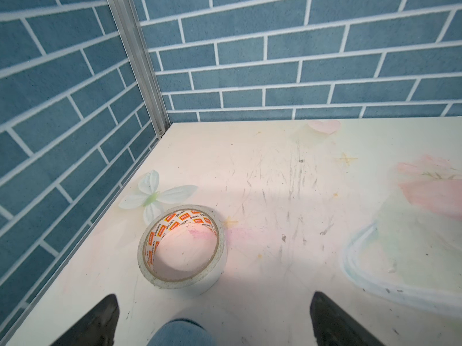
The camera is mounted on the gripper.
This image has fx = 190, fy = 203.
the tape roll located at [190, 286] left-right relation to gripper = left
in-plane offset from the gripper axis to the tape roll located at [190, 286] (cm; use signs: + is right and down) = -1.8, 6.1
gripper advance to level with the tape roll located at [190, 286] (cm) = 5.7
